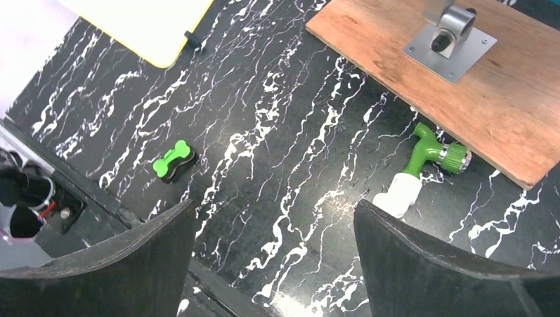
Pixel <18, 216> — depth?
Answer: I'd say 60.2 centimetres.
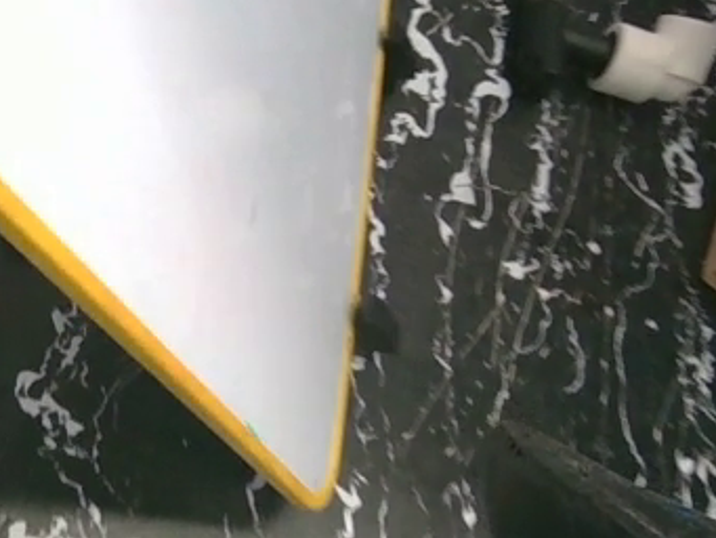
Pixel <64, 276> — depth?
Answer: I'd say 18.4 centimetres.
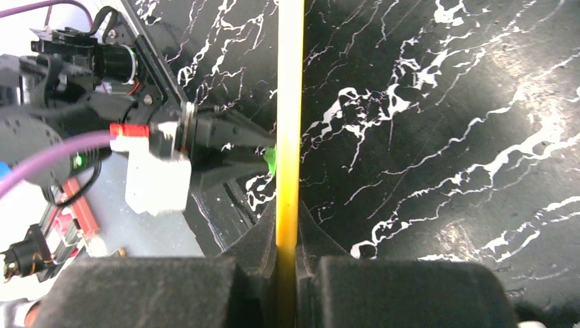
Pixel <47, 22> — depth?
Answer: I'd say 66.8 centimetres.
